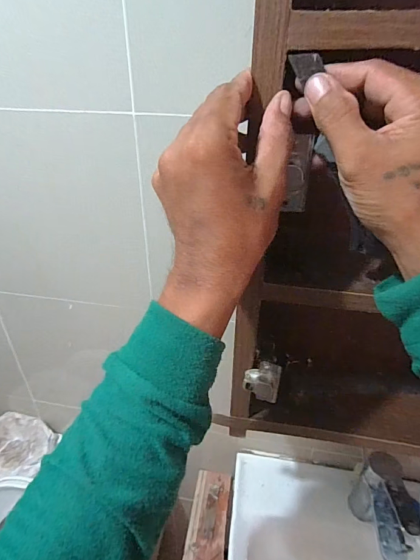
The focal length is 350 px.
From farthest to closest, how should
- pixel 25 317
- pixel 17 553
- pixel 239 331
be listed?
pixel 25 317, pixel 239 331, pixel 17 553

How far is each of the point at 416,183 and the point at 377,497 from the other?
56.3 centimetres

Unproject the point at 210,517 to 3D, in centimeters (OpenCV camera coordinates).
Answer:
(-0.1, 47.2, 72.7)

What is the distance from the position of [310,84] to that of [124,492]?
0.935 feet

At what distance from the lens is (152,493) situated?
220mm

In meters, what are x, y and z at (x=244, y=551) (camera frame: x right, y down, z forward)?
(0.058, 0.457, 0.618)

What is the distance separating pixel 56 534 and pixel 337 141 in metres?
0.284

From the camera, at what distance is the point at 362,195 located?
0.224m

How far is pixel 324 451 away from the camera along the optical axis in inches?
27.56

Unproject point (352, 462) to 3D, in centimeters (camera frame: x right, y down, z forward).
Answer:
(26.6, 33.9, 67.8)

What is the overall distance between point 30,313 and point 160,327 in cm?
58.0

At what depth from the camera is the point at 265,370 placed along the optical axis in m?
0.400

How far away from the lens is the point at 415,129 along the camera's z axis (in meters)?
0.206

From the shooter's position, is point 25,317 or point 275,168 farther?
point 25,317

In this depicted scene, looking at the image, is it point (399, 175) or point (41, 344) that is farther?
point (41, 344)

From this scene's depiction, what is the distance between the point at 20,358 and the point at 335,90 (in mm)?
751

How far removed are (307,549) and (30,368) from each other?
25.56 inches

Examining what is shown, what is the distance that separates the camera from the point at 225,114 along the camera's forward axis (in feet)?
0.697

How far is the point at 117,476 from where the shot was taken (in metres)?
0.214

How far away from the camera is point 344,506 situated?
0.704 metres

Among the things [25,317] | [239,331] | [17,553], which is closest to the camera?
[17,553]

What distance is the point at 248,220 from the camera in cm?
22.3
